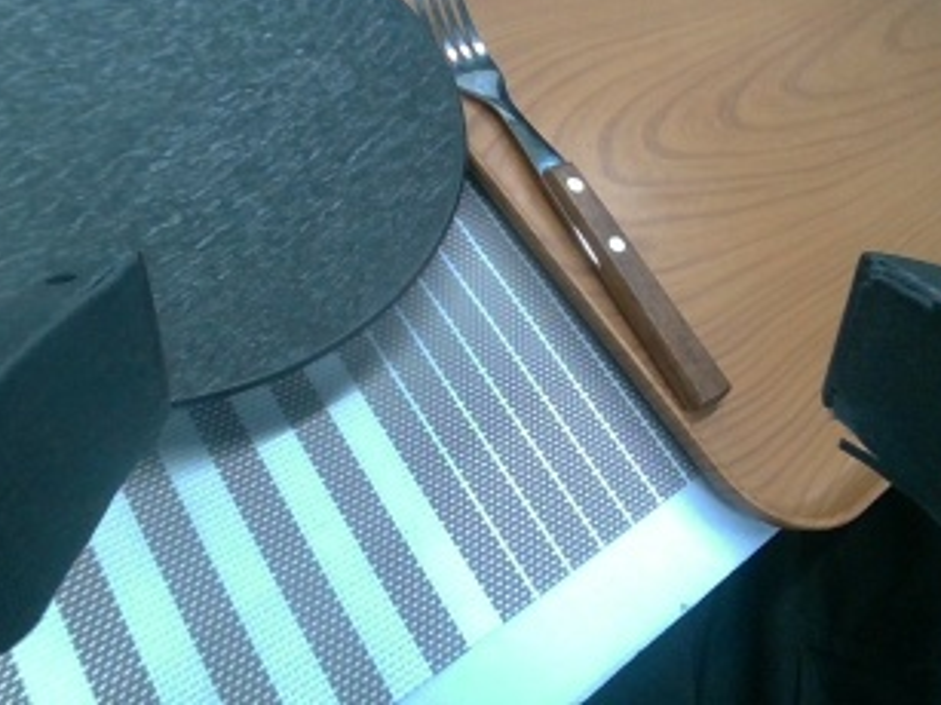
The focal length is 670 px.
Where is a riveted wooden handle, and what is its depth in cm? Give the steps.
Pixel: (685, 363)
Edge pixels: (556, 169), (712, 404)
Span in the image = √((712 − 556)² + (404 − 169)²) = 282 px
Real span ≈ 9.6 cm
Depth = focal length × real span ÷ span in the image = 670 × 9.6 ÷ 282 = 22.8 cm
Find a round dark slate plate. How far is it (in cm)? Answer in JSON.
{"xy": [194, 114], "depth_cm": 21.6}
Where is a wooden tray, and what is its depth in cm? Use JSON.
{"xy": [807, 114], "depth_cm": 30.2}
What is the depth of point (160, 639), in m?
0.157
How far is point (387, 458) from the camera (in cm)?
18.9
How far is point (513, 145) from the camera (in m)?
0.252
